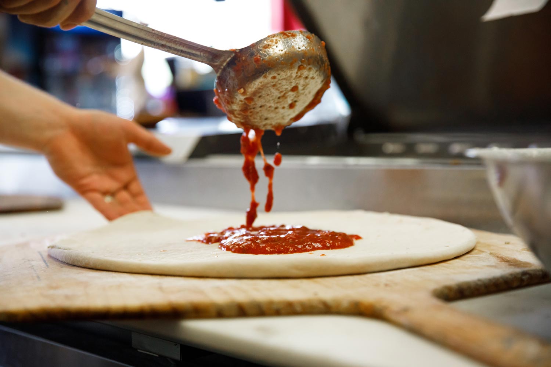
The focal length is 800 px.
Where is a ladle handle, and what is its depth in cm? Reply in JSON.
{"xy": [157, 39], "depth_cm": 57.7}
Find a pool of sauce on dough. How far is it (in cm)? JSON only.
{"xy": [276, 240], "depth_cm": 58.8}
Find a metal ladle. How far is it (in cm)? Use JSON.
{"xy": [245, 72], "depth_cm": 59.9}
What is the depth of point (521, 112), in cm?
86.3
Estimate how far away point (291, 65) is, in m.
0.593
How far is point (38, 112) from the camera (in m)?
0.762
